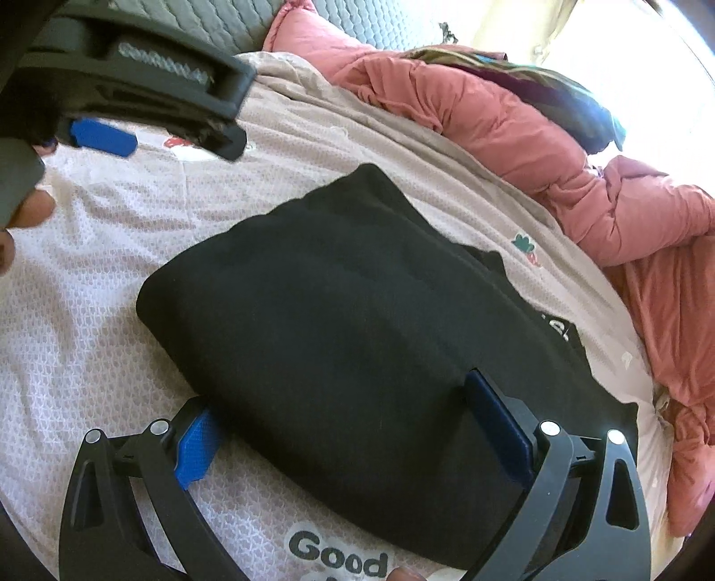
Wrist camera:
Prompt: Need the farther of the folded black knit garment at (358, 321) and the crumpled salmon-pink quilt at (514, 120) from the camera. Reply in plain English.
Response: In this photo, of the folded black knit garment at (358, 321) and the crumpled salmon-pink quilt at (514, 120), the more distant one is the crumpled salmon-pink quilt.

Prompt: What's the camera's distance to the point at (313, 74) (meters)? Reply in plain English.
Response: The point at (313, 74) lies at roughly 0.40 meters from the camera.

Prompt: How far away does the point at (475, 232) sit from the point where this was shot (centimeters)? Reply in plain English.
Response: The point at (475, 232) has a depth from the camera of 27 centimeters.

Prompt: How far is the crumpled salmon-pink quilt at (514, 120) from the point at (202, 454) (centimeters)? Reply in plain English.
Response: The distance separating the crumpled salmon-pink quilt at (514, 120) and the point at (202, 454) is roughly 56 centimeters.

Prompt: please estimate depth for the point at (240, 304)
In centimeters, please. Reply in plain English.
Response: The z-distance from the camera to the point at (240, 304) is 10 centimeters.

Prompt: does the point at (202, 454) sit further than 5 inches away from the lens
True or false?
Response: false

